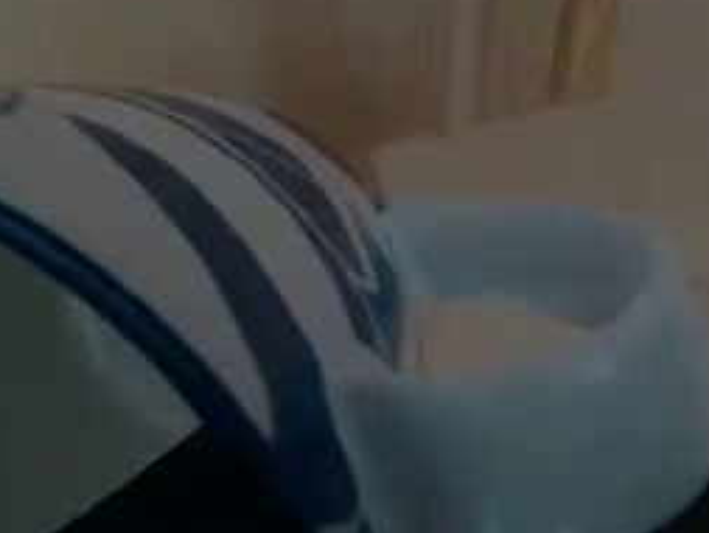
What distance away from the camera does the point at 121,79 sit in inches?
6.32

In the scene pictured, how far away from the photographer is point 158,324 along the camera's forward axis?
0.225ft

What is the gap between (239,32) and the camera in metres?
0.155

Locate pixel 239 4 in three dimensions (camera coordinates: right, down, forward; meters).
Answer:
(-0.019, -0.044, 0.154)

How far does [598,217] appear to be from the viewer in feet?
0.510

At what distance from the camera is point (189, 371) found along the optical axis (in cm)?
7.0

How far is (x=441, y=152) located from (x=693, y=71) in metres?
0.043

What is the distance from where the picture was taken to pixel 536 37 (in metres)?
0.148

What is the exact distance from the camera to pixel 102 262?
0.226 feet

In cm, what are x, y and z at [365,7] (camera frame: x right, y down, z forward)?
(0.2, -4.3, 15.1)

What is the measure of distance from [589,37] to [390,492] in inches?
3.61

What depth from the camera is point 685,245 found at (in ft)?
0.504

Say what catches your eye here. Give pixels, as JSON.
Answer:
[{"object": "handle", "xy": [545, 453]}]
